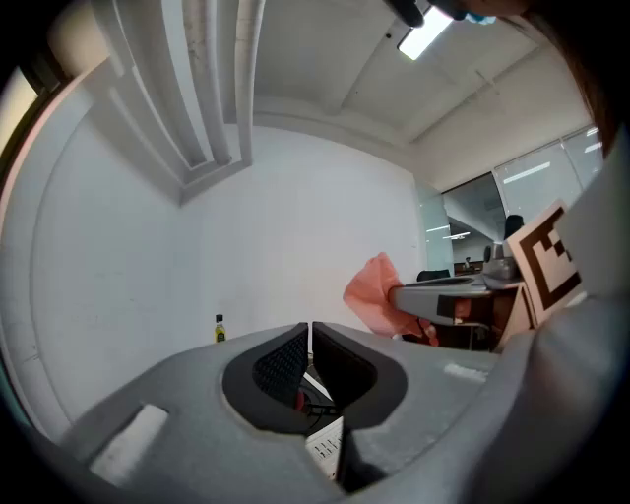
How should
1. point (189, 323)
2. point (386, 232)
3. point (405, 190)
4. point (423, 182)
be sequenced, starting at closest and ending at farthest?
point (189, 323), point (386, 232), point (405, 190), point (423, 182)

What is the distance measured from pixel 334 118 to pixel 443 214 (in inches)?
91.06

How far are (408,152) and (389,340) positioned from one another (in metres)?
3.365

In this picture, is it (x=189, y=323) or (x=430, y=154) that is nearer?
(x=189, y=323)

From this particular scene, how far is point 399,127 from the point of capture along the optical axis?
2.039 metres

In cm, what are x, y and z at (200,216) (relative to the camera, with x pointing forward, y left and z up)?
(95.8, 85.0, 26.3)

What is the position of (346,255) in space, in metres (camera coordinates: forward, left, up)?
(1.286, -0.292, -0.041)

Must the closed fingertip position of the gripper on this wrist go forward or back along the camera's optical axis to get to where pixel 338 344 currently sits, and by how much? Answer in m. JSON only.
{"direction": "back", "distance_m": 0.034}

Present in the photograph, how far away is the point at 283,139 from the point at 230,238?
109.7 centimetres

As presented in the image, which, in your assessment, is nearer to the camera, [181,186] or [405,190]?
[181,186]

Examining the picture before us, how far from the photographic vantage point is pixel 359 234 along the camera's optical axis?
1.363 meters

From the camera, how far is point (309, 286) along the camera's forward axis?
1148mm

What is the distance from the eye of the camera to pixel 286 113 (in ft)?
4.744

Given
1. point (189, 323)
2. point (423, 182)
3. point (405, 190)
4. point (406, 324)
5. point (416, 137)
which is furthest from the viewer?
point (416, 137)

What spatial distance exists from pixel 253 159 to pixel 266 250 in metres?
0.817

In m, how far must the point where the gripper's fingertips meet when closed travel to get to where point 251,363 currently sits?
0.065

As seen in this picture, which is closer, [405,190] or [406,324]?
[406,324]

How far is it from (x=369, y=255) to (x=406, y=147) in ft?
8.263

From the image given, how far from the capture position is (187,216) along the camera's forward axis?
0.924 m

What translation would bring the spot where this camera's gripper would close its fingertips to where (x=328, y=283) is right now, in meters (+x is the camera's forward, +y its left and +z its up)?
(1.089, -0.120, -0.220)

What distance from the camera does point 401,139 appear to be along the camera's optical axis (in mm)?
2191

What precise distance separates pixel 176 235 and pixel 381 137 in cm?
298.9

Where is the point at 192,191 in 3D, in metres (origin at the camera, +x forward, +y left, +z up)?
(0.951, 0.958, 0.474)

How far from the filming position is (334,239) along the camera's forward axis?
4.165ft

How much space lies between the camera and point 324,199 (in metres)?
1.296

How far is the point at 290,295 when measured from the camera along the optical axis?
3.589 ft

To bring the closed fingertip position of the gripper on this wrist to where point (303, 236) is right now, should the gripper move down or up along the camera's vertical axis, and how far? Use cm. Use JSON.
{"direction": "up", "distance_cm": 16.6}
